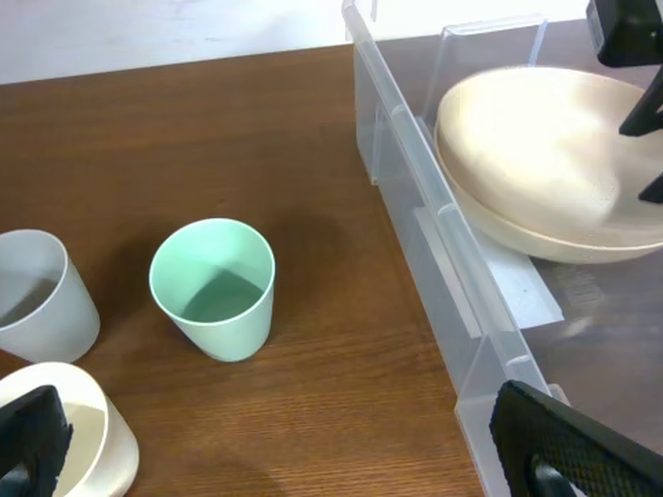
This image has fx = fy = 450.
(1) How far should the end effector advance along its axis to be level with the container at (622, 359), in cm? Roughly is fine. Use a full sentence.
Solution: The axial distance from the jaws to the container at (622, 359) is 17 cm.
(2) Is the target, the container at (622, 359), left or right of where the fingers are? Use a full sentence.
Solution: In this image, the container at (622, 359) sits on the gripper's right.
(3) Does aligning the hand with the cup at (14, 301) involve moving right? Yes or no?
Solution: No
(4) Robot self-check: advance 10 cm in gripper direction; still short of the cup at (14, 301)? Yes or no?
Solution: Yes
